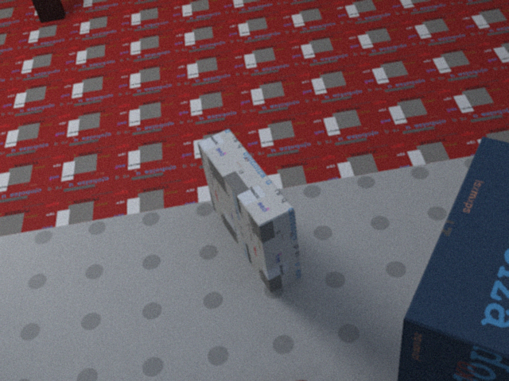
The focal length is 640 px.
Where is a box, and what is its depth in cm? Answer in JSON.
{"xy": [252, 209], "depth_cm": 39.1}
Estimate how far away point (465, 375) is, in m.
0.225
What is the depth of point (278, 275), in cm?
42.4
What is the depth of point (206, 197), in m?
1.746
